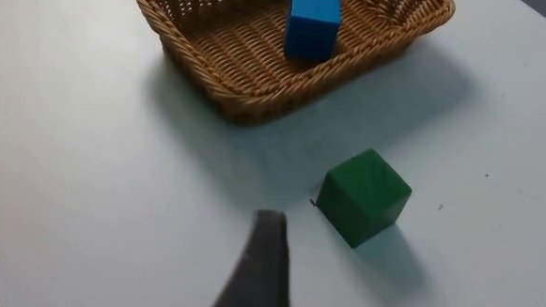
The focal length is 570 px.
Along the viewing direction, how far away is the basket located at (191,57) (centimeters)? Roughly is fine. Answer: 50
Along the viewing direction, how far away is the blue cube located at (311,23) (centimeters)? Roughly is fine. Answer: 57
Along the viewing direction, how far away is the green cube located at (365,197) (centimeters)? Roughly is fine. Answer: 45
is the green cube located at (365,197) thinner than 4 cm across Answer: no
